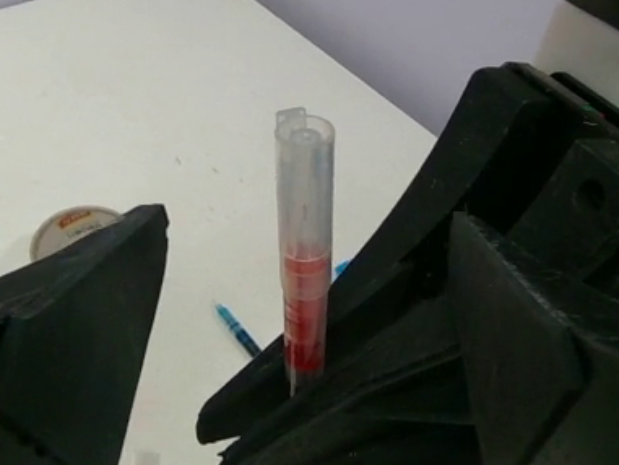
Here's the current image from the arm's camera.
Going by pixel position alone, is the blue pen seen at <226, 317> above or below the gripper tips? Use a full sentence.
The blue pen seen at <226, 317> appears below the gripper tips in the photo.
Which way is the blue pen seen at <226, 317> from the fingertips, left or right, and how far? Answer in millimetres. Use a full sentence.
Laterally, the blue pen seen at <226, 317> lies away from the gripper tips by 81 mm to the left.
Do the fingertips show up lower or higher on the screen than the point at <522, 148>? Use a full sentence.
The fingertips are lower in the picture.
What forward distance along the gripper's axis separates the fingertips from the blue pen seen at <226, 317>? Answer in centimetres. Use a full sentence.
Only counting the approach direction, the blue pen seen at <226, 317> is forward of the fingertip plane by 14.9 cm.
